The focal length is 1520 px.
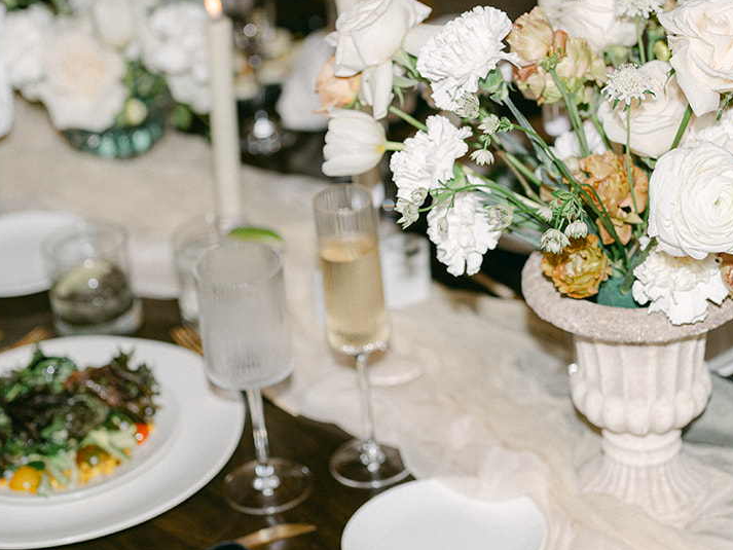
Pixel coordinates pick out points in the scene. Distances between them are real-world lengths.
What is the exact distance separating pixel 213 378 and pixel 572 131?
1.40ft

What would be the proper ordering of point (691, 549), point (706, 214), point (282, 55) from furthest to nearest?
point (282, 55)
point (691, 549)
point (706, 214)

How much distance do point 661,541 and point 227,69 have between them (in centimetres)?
76

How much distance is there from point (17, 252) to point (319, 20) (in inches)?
27.9

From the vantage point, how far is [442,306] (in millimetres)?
1755

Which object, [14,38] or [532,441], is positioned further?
[14,38]

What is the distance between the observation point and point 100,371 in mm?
1617

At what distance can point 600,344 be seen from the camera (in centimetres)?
137

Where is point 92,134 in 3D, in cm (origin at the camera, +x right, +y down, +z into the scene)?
(-37, -19, 206)

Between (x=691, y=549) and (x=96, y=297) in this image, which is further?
(x=96, y=297)

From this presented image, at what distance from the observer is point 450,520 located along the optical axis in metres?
1.45

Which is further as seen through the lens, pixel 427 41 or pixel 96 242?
pixel 96 242

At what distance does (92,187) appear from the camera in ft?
6.84

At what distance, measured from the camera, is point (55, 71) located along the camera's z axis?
199 centimetres

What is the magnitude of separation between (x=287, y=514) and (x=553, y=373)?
13.1 inches

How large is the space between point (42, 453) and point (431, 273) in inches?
19.9

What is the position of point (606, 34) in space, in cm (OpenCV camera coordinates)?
(21, -21, 130)

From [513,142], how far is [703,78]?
34 centimetres

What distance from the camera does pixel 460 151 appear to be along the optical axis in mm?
1228

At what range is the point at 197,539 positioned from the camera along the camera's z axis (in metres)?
1.49

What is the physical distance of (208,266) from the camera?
1.50 m

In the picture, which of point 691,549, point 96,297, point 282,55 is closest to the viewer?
point 691,549

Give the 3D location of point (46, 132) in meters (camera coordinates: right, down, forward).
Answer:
(-0.45, -0.20, 2.20)
